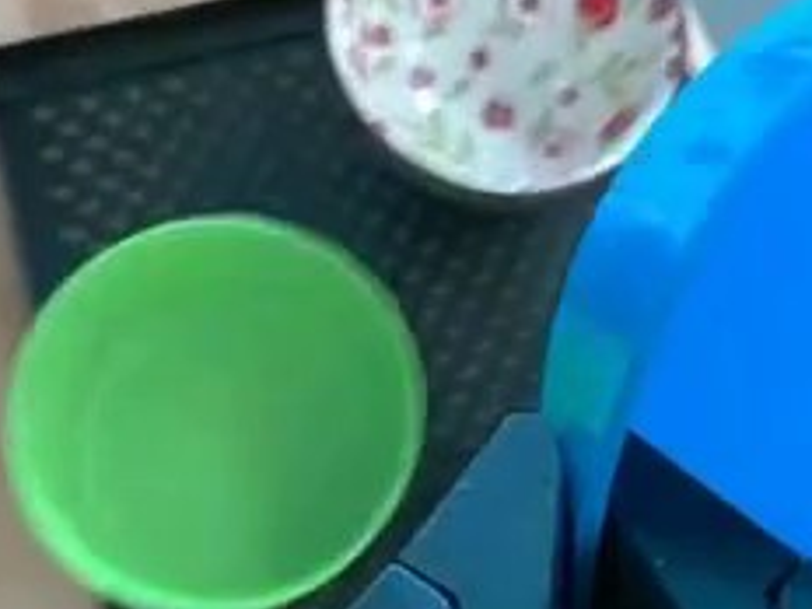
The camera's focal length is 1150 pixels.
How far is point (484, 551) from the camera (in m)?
0.076
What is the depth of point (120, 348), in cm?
37.3
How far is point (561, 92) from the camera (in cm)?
41.5
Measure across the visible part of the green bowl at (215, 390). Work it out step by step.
Physical size ≈ 12.0 cm
Opposite edges: (8, 418), (421, 418)
Size in pixels = 421 - 8 = 413 px
